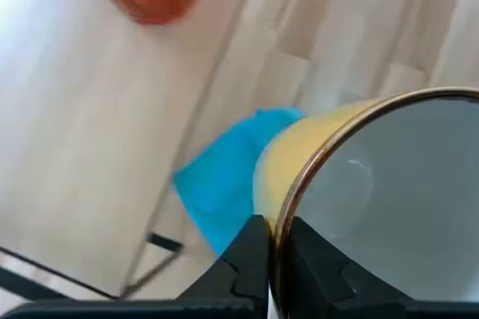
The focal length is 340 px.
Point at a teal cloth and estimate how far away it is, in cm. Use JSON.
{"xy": [212, 182], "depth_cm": 34.7}
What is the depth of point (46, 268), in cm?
20.6
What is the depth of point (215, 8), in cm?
22.7
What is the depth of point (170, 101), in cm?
22.2
